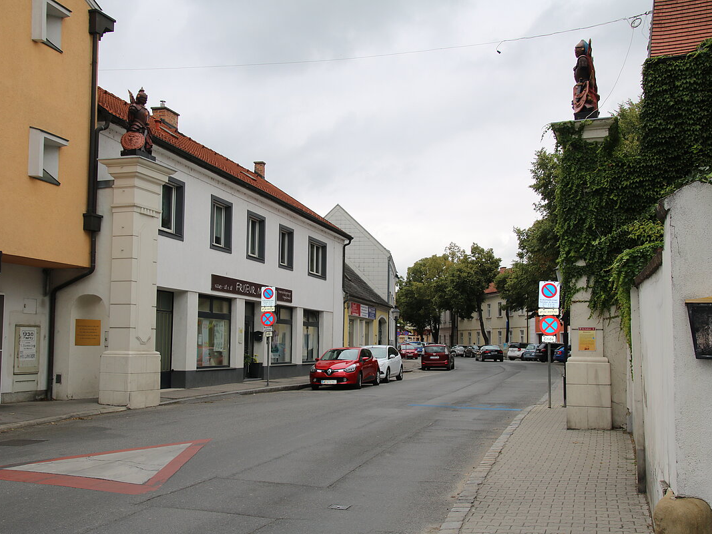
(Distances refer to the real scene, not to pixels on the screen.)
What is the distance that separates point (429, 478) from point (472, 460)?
5.07 ft

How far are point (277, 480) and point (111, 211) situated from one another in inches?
410

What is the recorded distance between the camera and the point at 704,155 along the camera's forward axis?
12.9 metres

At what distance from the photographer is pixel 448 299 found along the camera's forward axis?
3137 inches

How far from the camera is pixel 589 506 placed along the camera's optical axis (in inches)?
274

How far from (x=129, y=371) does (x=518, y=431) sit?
8.58 metres

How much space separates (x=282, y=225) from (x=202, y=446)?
59.3 feet

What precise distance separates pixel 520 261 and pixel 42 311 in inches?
1450

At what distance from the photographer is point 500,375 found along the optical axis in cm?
3425

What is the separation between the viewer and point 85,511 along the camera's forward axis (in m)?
6.43

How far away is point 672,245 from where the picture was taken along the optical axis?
4783 mm

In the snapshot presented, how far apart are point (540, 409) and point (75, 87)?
1320 centimetres

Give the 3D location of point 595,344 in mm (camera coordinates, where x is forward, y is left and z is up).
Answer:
(12929, -4395, -1415)

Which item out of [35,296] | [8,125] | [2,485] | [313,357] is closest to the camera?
[2,485]

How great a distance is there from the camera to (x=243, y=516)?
648cm

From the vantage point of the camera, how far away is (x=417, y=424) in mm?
13746

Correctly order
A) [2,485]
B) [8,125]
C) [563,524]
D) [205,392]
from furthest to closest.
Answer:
[205,392] > [8,125] > [2,485] > [563,524]

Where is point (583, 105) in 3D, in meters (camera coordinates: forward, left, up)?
(13.72, -4.43, 3.15)

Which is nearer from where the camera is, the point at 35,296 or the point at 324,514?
the point at 324,514

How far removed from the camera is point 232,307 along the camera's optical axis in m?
23.9

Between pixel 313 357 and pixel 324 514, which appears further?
pixel 313 357

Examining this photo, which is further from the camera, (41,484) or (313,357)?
(313,357)

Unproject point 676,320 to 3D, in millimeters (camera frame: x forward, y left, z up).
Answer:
(4752, -2153, -361)
